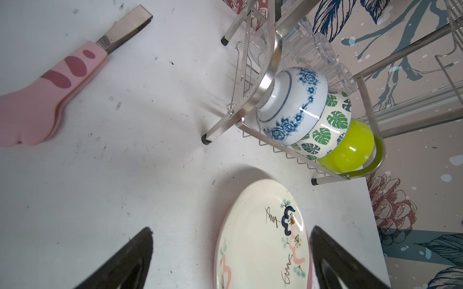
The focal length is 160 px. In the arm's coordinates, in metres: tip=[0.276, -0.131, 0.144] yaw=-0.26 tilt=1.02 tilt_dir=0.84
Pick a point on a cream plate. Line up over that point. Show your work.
Cream plate: at (262, 255)
Spot straight below the gripper: (162, 224)
Gap right in the picture ≈ 0.158 m
Gap up in the picture ≈ -0.047 m
Picture right, in the arm's axes = (cos(yaw), sin(yaw)) = (cos(-0.26), sin(-0.26)) = (0.966, -0.257)
Picture up, in the arm's axes = (-sin(yaw), cos(yaw)) = (0.257, 0.966)
Move = gap right × picture right + gap up × picture up = 0.158 × (0.966, -0.257) + (-0.047) × (0.257, 0.966) = (0.141, -0.086) m
New position = tip + move = (0.276, -0.131) + (0.141, -0.086) = (0.417, -0.217) m
Distance to move = √(0.141² + (-0.086)²) = 0.165 m
Lined up to begin with (within 0.02 m)? 0.165 ≥ 0.02, so no
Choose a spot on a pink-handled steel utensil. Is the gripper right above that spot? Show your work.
Pink-handled steel utensil: at (87, 59)
Spot straight below the gripper: (162, 224)
Gap right in the picture ≈ -0.109 m
Gap up in the picture ≈ 0.158 m
Picture right, in the arm's axes = (cos(yaw), sin(yaw)) = (cos(-0.26), sin(-0.26)) = (0.966, -0.257)
Picture up, in the arm's axes = (-sin(yaw), cos(yaw)) = (0.257, 0.966)
Move = gap right × picture right + gap up × picture up = -0.109 × (0.966, -0.257) + 0.158 × (0.257, 0.966) = (-0.065, 0.181) m
New position = tip + move = (0.276, -0.131) + (-0.065, 0.181) = (0.211, 0.050) m
Distance to move = √((-0.065)² + 0.181²) = 0.192 m
Lined up (within 0.02 m)? 0.192 ≥ 0.02, so no
